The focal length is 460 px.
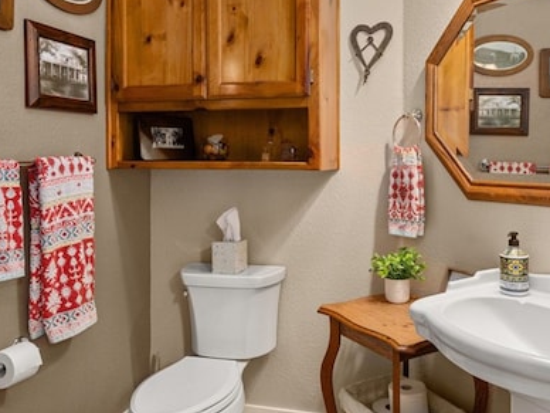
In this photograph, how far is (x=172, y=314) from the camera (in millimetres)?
2338

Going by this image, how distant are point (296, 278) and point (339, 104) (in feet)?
2.67

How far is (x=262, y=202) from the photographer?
2.17 meters

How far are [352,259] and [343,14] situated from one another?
3.51 feet

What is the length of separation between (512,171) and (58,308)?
5.37 feet

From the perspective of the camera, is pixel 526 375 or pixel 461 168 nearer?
pixel 526 375

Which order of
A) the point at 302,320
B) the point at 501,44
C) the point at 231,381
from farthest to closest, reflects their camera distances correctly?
the point at 302,320, the point at 231,381, the point at 501,44

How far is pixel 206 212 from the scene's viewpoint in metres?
2.25

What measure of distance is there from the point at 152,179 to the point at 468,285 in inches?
60.8

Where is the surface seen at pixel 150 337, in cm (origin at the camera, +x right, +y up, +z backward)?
(-60, -63, -238)

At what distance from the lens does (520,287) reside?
1373 mm

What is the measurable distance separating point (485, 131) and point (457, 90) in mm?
203

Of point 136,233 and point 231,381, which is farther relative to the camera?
point 136,233

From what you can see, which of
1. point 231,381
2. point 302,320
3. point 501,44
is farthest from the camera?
point 302,320

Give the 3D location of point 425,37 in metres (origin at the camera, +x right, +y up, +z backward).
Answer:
(0.61, 0.68, -1.76)

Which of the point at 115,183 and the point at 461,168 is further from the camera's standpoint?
the point at 115,183

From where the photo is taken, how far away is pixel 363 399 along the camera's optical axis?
76.3 inches

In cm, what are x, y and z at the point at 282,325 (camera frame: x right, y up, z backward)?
(4, -55, -219)

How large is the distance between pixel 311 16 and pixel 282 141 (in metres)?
0.59

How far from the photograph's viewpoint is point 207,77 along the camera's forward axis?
1.88 meters

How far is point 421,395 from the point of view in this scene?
1.71m

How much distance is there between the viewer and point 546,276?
4.58ft

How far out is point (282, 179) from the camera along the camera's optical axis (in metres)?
2.12
